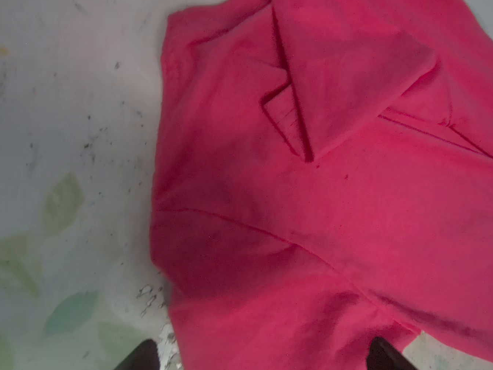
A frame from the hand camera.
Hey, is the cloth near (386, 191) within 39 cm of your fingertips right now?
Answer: Yes
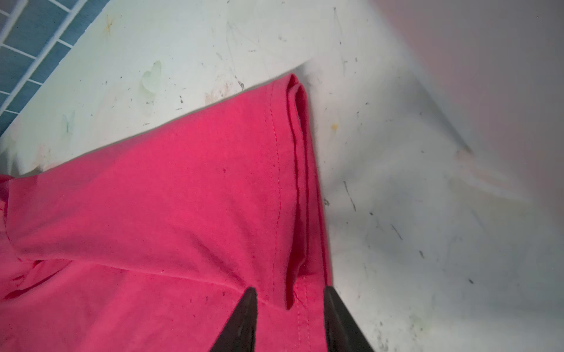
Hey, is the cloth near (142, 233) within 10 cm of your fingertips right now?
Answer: No
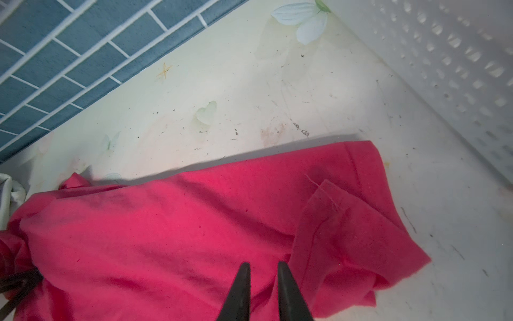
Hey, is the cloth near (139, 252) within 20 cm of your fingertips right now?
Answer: Yes
